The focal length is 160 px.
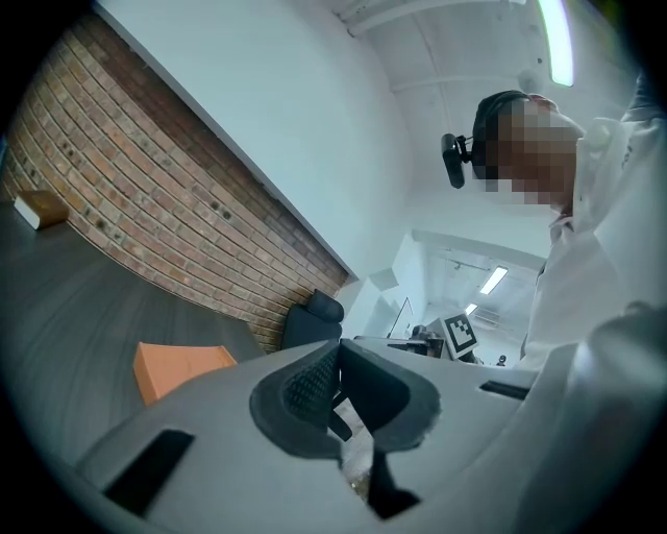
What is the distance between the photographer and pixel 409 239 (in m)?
1.452

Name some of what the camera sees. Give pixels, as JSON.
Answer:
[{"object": "box", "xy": [177, 364]}]

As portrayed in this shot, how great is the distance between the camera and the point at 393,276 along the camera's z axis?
54.24 inches

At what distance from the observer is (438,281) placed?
3.870 metres

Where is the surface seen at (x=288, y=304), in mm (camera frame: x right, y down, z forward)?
(-311, 270, 1018)

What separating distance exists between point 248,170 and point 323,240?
55.7 cm

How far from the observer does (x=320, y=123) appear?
0.680 m

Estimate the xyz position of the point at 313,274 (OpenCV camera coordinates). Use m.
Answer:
(-0.153, 0.079, 1.119)

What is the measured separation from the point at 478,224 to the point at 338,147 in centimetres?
137.2

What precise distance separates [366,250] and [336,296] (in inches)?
19.02

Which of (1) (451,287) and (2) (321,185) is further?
(1) (451,287)

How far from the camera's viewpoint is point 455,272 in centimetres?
312.8

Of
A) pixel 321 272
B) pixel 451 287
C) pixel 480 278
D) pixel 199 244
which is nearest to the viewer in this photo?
pixel 199 244

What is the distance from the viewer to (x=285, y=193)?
67.7 centimetres

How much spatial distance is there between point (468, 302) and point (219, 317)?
19.481 feet

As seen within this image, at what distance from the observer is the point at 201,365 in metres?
0.265

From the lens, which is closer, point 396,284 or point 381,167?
point 381,167

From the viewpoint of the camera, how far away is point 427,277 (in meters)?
3.959
